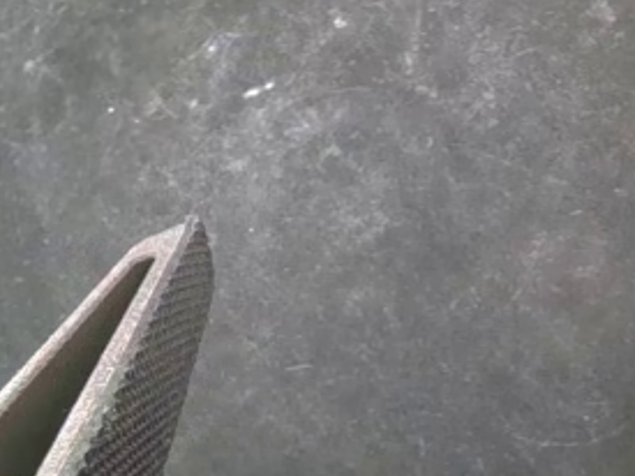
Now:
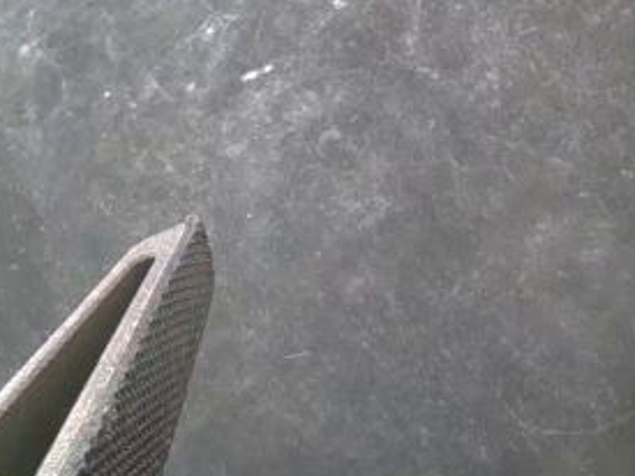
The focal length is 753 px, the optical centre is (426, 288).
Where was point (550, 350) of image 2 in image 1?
[545, 363]
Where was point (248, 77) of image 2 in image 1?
[249, 94]
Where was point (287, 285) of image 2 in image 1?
[288, 298]
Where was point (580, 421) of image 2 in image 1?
[574, 433]
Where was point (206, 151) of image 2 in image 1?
[209, 166]
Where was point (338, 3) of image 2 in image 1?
[339, 22]
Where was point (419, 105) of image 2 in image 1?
[417, 123]
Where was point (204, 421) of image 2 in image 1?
[205, 432]
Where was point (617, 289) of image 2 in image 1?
[610, 305]
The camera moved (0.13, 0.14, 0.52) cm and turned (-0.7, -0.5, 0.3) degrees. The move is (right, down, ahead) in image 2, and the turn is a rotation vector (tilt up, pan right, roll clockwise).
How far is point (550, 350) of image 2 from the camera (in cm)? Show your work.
Same point in image 1: (545, 363)
Lens distortion: small
With the camera's turn undone = (545, 363) rotated by (0.7, 0.5, -0.3) degrees = (552, 353)
Disparity in y = 353 - 350 = 3 px, too small to triangulate
Depth ≈ 20.3 cm
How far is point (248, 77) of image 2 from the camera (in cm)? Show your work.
Same point in image 1: (249, 94)
Lens distortion: small
With the camera's turn undone = (249, 94) rotated by (0.7, 0.5, -0.3) degrees = (254, 85)
Disparity in y = 85 - 77 = 8 px, too small to triangulate
Depth ≈ 25.7 cm
